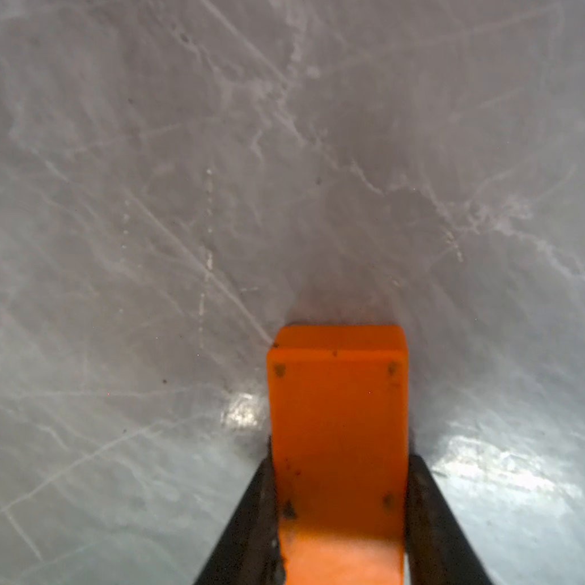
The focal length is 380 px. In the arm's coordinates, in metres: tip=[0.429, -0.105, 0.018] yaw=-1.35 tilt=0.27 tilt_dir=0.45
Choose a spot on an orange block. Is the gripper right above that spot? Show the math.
Orange block: at (339, 370)
Where the gripper would land: (344, 477)
Offset right in the image: about 0.000 m
Offset up in the image: about 0.034 m
Image right, in the arm's axes = (cos(yaw), sin(yaw)) = (cos(-1.35), sin(-1.35)) = (0.219, -0.976)
Image up, in the arm's axes = (-sin(yaw), cos(yaw)) = (0.976, 0.219)
Move = offset right * image right + offset up * image up = 0.000 * (0.219, -0.976) + 0.034 * (0.976, 0.219) = (0.033, 0.007) m
New position = tip + move = (0.429, -0.105) + (0.033, 0.007) = (0.462, -0.098) m
Length of the move = sqrt(0.033^2 + 0.007^2) = 0.034 m
Lined up (within 0.02 m)? 0.034 >= 0.02, so no
